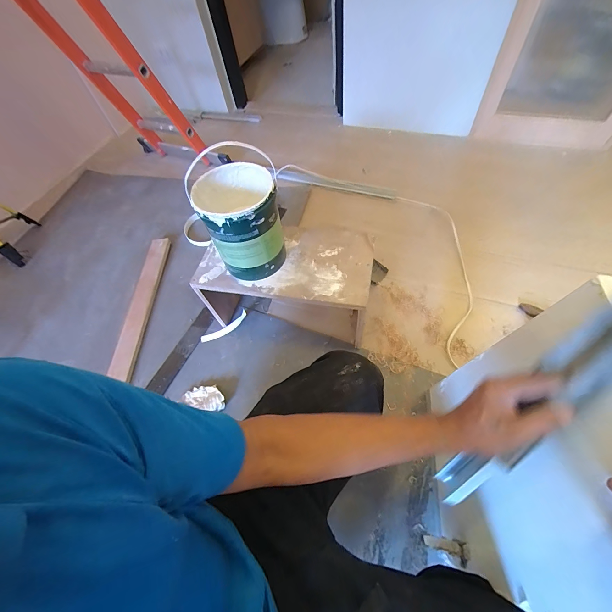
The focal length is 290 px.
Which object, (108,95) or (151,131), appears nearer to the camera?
(108,95)

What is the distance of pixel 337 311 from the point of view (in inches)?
36.61

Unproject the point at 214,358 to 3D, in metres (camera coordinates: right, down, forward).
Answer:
(-0.279, 0.158, 0.886)

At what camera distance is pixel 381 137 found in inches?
55.44

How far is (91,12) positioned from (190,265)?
2.276 ft

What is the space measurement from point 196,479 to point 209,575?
96mm

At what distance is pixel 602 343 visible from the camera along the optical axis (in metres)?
0.295

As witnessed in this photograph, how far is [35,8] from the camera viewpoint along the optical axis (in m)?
0.820

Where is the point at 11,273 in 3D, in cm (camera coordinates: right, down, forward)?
(-116.5, -12.8, 115.7)

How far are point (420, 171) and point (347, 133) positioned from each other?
430 mm

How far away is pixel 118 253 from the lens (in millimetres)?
1100

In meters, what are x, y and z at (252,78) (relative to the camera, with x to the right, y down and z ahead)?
(-0.343, -1.448, 1.857)

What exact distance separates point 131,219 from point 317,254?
0.911 meters

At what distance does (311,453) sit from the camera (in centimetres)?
36.8

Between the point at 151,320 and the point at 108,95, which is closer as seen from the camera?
the point at 151,320

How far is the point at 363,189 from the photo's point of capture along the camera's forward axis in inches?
47.30

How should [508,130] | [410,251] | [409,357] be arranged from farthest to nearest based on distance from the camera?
[508,130], [410,251], [409,357]

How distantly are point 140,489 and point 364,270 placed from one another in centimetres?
61.3

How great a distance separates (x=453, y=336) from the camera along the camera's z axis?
84.7cm

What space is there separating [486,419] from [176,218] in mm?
1227

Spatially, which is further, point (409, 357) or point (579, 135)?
point (579, 135)

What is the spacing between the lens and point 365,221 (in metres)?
1.155

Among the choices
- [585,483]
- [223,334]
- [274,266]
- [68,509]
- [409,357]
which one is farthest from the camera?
[223,334]
